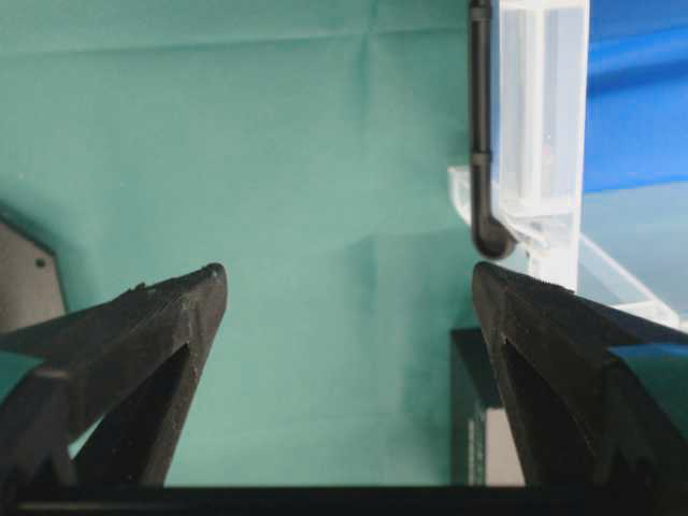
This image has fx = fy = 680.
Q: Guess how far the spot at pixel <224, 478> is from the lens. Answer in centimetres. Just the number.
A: 46.6
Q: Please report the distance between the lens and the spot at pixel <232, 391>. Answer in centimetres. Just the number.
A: 44.2
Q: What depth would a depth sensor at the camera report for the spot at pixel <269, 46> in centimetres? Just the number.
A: 36.8
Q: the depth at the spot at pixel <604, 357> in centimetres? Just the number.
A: 10.2
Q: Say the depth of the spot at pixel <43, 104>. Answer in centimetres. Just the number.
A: 36.9
